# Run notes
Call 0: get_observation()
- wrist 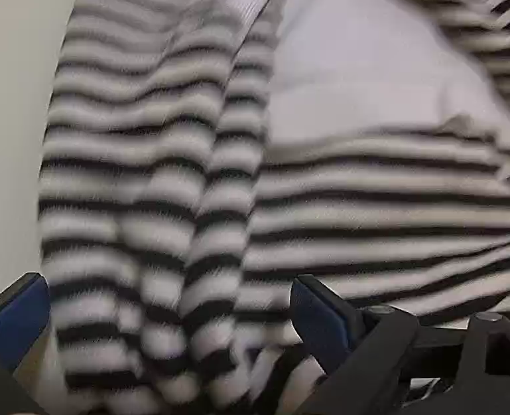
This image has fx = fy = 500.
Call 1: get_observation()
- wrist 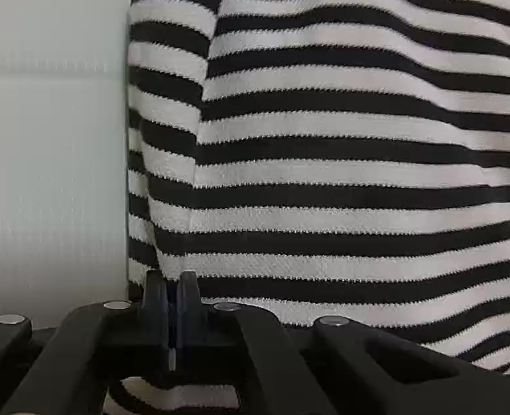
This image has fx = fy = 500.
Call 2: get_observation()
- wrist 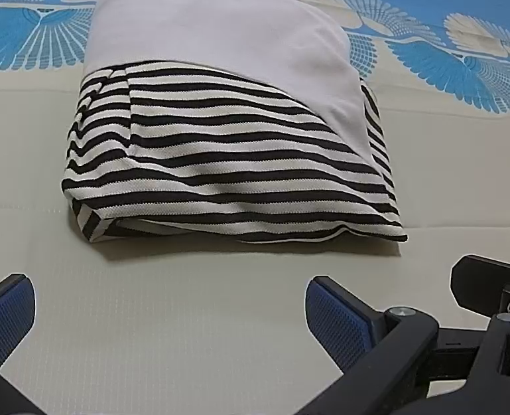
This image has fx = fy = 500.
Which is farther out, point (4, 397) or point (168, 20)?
Point (168, 20)
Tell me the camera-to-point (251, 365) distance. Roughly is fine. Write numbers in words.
Thirty centimetres
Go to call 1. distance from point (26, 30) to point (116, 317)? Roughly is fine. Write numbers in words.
Thirteen centimetres
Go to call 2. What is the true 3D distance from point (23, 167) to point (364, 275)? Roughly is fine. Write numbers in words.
Twenty-eight centimetres
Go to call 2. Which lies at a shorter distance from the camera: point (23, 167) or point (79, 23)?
Point (23, 167)
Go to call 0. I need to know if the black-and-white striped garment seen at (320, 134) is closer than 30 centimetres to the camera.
Yes
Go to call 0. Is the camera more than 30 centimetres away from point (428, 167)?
No
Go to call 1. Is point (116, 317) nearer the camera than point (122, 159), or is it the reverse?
Point (116, 317)
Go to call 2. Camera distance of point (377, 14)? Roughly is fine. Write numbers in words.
Seventy-two centimetres
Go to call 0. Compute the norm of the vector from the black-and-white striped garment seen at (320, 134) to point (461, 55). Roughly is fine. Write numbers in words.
Twelve centimetres
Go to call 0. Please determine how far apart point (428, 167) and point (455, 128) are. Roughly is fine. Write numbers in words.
Three centimetres
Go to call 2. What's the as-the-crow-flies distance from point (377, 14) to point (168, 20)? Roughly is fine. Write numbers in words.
Forty-five centimetres
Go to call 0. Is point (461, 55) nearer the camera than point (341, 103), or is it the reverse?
Point (341, 103)
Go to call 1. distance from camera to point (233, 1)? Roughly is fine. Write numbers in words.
Seventeen centimetres
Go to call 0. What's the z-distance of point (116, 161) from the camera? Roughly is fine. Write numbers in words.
Sixteen centimetres
